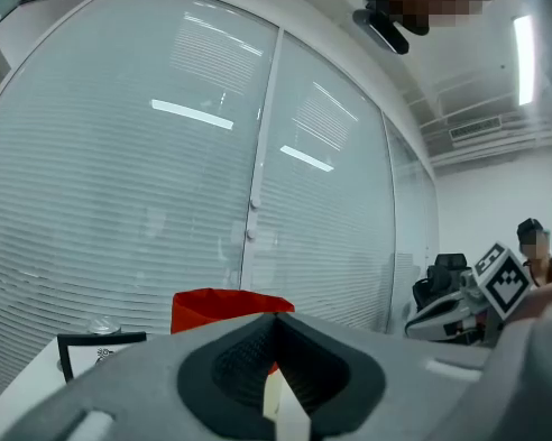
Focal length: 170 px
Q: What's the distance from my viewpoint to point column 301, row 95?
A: 72.6 centimetres
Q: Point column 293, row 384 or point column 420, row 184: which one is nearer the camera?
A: point column 293, row 384
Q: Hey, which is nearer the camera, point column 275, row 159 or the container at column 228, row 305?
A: the container at column 228, row 305
